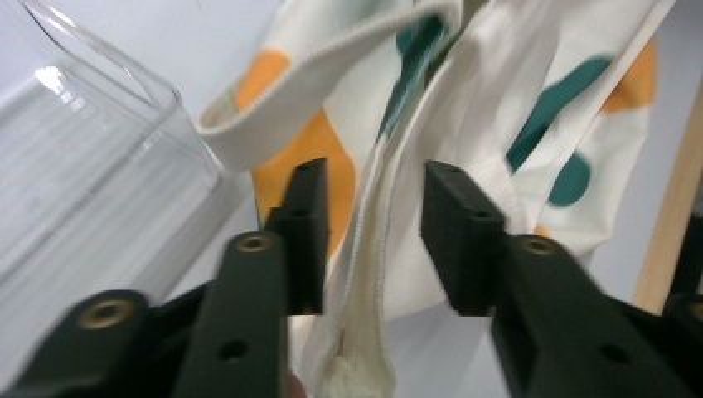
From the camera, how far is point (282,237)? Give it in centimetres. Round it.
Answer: 8 centimetres
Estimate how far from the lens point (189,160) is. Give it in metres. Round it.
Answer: 0.23 metres
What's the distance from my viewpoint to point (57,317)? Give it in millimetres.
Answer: 191 millimetres
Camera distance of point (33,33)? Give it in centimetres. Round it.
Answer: 26 centimetres
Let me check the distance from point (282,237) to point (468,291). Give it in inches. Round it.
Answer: 2 inches
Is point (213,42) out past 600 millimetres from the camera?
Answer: nope
